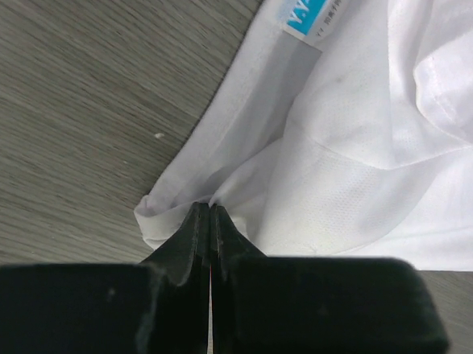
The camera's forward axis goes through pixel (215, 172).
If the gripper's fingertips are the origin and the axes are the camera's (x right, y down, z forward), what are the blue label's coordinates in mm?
[39, -82, -27]
